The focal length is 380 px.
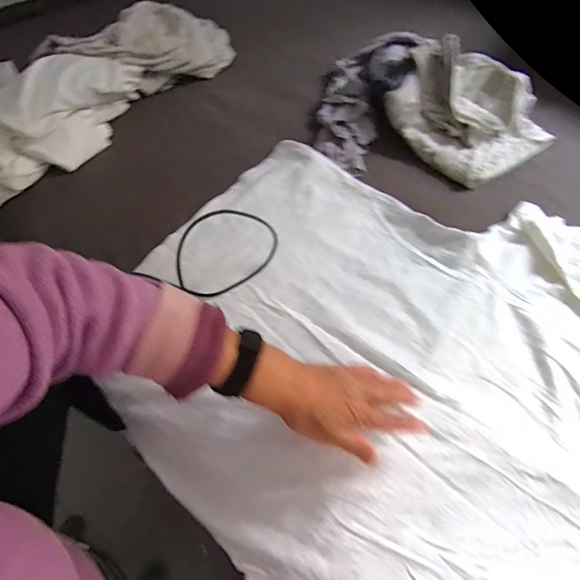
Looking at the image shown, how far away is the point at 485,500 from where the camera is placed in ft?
1.320

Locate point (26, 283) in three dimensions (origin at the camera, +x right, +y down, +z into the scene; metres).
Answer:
(-0.163, -0.004, 0.237)

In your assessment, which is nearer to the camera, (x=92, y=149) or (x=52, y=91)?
(x=52, y=91)

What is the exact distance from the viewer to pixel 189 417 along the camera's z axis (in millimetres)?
465

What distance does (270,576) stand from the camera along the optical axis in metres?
0.394

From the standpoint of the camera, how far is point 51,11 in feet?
2.973

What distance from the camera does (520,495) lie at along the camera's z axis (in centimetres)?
40.3

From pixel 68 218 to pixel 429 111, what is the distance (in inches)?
26.03

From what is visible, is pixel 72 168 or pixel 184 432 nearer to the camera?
pixel 184 432

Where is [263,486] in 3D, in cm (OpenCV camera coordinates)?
(-2.9, 22.0, 42.8)

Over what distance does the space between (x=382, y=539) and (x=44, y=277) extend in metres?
0.392

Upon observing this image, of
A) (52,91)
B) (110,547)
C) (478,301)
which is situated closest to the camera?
(478,301)

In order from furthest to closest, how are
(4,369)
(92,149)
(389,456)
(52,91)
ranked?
1. (92,149)
2. (52,91)
3. (389,456)
4. (4,369)

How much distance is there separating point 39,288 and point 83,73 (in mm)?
591

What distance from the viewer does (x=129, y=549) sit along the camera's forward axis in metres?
0.842

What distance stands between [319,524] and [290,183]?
48.4cm

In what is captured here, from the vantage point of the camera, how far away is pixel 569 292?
1.724 feet

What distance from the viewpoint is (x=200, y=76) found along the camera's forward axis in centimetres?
79.8

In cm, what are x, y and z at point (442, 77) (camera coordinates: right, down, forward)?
(26.4, -36.9, 65.7)

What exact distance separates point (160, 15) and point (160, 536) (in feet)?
3.551

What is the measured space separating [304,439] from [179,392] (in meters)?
0.181

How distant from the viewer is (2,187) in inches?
25.03

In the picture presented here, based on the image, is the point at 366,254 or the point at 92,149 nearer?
the point at 366,254
